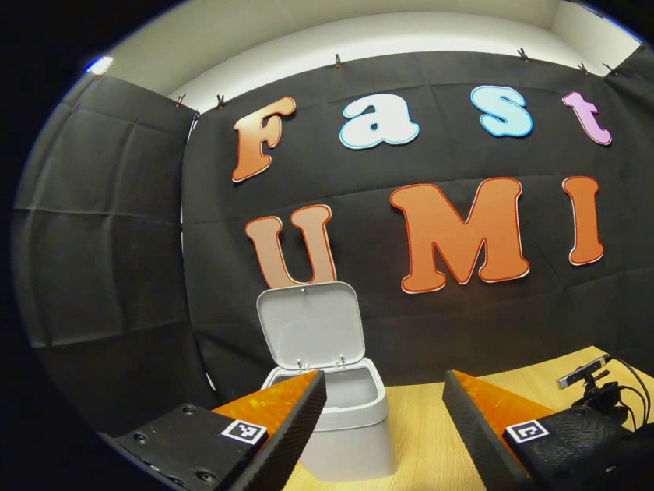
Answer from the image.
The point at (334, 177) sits 752 mm from the camera.
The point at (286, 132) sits 830 mm from the camera.
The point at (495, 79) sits 552 mm from the camera.
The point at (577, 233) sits 466 mm from the camera.
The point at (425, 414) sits 546 mm from the camera.
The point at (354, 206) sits 717 mm from the camera.
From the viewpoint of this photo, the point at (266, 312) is 496 mm away.
